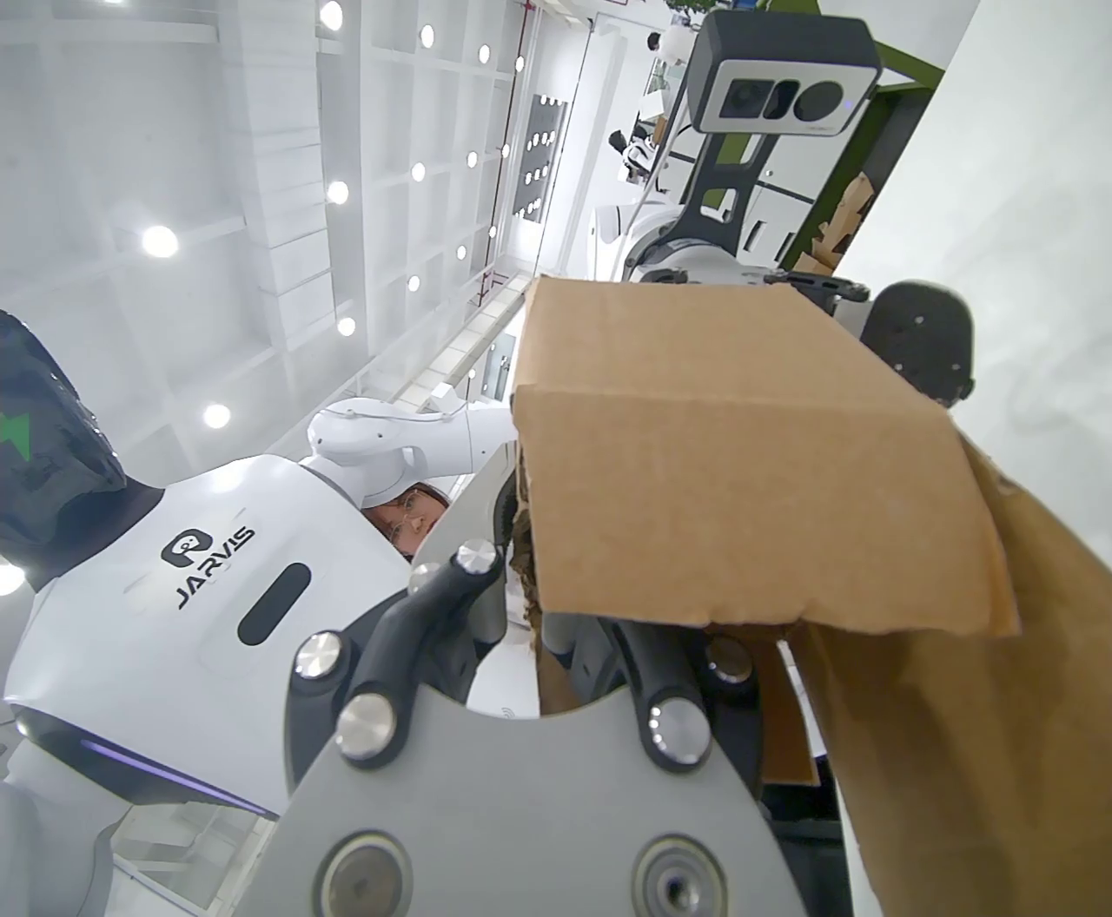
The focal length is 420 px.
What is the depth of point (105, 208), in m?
2.588
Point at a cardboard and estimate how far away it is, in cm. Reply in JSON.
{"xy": [716, 440], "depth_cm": 6.9}
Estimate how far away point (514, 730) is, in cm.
5.8
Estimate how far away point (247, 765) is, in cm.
28.6
